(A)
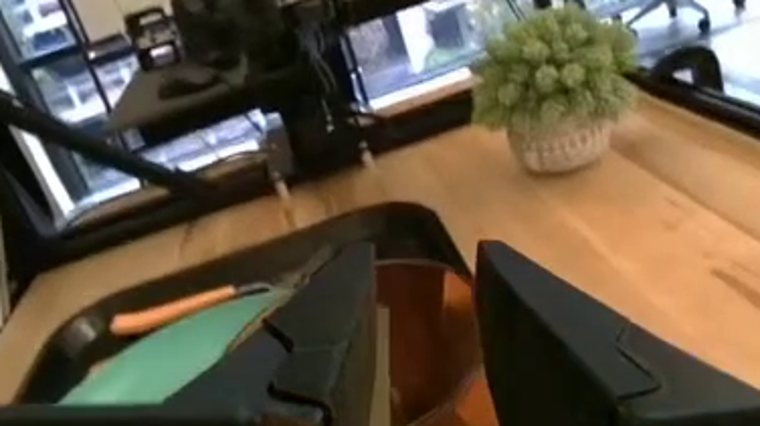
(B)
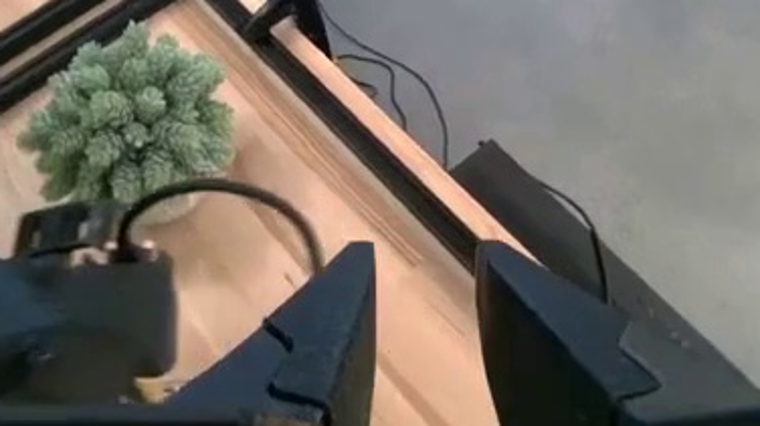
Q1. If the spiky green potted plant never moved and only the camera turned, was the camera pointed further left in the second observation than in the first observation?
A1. No

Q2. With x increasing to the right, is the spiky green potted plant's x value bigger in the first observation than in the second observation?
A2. Yes

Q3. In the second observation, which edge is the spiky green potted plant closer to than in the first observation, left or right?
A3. Left

